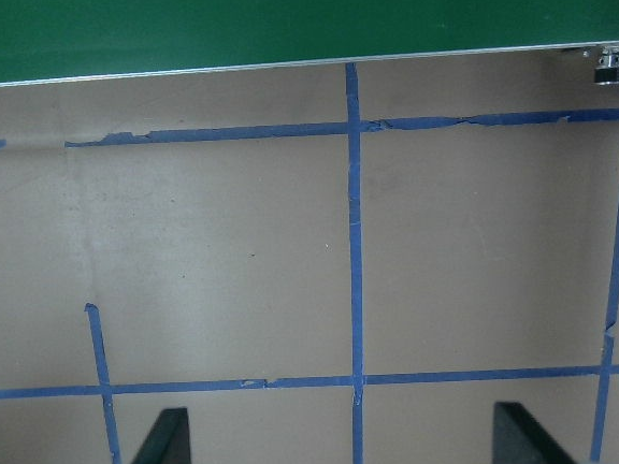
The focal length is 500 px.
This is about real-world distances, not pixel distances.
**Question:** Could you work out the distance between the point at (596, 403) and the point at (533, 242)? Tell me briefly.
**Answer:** roughly 182 millimeters

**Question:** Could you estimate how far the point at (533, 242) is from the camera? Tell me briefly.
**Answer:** I'd say 453 millimeters.

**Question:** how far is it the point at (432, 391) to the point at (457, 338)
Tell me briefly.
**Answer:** Approximately 59 millimeters.

